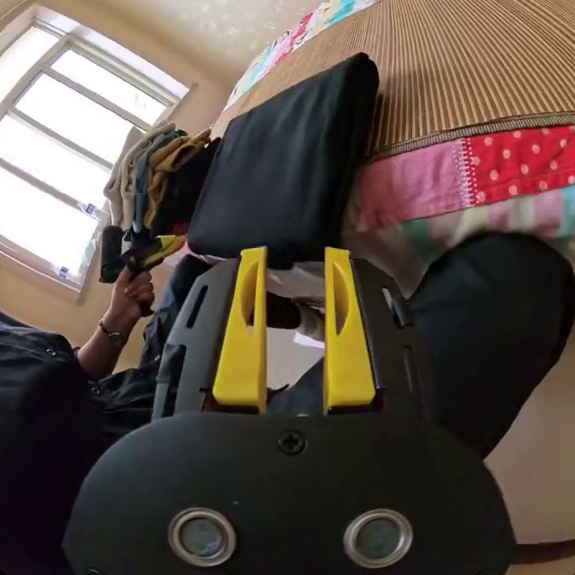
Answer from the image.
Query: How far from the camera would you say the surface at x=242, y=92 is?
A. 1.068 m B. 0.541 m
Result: A.
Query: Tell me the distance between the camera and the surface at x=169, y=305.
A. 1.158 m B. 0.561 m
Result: B.
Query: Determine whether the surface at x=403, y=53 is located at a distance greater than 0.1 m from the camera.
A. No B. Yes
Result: B.
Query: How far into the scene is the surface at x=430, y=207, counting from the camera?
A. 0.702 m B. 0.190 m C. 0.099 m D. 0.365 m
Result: B.
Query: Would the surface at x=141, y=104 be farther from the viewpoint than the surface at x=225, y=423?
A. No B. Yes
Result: B.
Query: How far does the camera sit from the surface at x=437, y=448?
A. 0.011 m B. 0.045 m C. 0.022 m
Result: B.
